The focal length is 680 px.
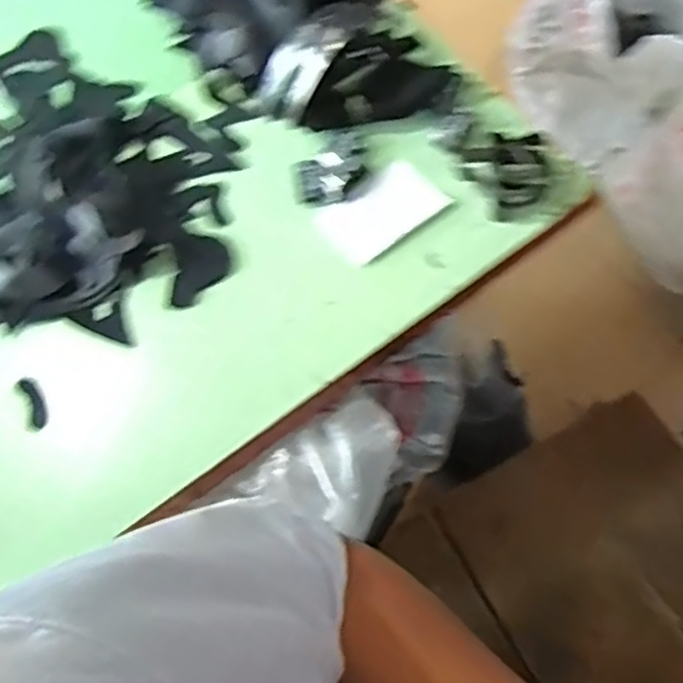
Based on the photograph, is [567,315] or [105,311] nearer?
[105,311]

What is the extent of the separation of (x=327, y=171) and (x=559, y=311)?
39.53 inches

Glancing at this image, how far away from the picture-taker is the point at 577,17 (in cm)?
147.2

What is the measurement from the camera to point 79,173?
0.93 metres

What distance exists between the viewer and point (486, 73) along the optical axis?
2043 millimetres

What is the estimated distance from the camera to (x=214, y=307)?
88.9 centimetres

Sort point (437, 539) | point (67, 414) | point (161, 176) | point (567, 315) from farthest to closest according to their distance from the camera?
1. point (567, 315)
2. point (437, 539)
3. point (161, 176)
4. point (67, 414)

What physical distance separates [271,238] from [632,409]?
33.98 inches

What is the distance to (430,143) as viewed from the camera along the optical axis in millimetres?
938

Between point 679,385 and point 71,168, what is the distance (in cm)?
137.8

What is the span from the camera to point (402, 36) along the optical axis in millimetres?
1002

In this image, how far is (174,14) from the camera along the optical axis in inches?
41.50

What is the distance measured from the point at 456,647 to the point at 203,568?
0.14 m

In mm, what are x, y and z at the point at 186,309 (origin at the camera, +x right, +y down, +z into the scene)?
(-203, -43, 886)

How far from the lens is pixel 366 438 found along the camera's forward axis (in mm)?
847

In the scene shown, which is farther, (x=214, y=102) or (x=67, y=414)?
(x=214, y=102)

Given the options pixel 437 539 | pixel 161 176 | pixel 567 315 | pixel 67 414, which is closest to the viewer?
pixel 67 414

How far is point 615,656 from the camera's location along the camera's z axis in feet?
4.25

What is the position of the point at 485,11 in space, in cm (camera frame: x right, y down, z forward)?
(44.3, -101.3, 201.1)

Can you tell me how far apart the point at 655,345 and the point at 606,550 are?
54.7 cm

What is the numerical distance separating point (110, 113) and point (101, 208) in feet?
0.63

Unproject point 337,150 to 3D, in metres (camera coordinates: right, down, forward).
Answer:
(-0.006, -0.269, 0.937)
